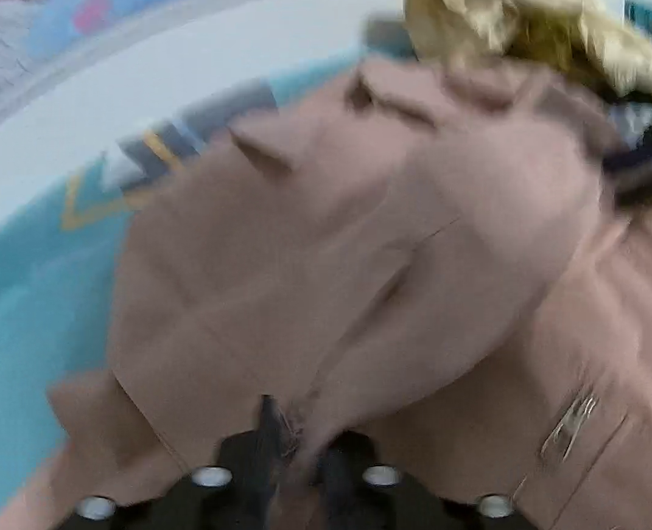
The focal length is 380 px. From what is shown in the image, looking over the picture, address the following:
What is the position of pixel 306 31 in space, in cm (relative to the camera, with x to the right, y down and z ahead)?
(-1.3, -22.5, 31.1)

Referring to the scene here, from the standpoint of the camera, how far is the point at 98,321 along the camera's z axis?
213 millimetres

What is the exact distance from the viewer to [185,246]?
188 millimetres

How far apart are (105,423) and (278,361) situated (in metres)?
0.085

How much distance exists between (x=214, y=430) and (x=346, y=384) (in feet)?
0.179

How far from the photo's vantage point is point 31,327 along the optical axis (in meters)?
0.221

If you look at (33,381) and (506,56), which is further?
(506,56)

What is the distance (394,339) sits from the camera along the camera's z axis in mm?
120

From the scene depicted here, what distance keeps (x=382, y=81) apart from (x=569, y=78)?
215mm

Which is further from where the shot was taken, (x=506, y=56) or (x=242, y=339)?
(x=506, y=56)

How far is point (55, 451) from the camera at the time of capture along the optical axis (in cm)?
15.1

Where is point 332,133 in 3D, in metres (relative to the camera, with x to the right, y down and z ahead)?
(0.006, -0.095, 0.261)

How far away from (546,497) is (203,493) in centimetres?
13.9

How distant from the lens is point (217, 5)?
25.8 centimetres

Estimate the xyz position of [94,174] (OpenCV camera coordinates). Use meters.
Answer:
(-0.202, -0.087, 0.281)

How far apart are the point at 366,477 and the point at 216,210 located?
0.167 metres

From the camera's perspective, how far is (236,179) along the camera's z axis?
0.218 metres

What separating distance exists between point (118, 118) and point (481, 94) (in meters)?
0.317

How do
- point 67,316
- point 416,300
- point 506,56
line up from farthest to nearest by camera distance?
point 506,56, point 67,316, point 416,300

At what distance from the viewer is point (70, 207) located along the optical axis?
0.919 feet

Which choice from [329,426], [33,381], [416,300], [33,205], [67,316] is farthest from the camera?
[33,205]

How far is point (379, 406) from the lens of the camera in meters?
0.113

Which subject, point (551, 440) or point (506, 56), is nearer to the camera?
point (551, 440)
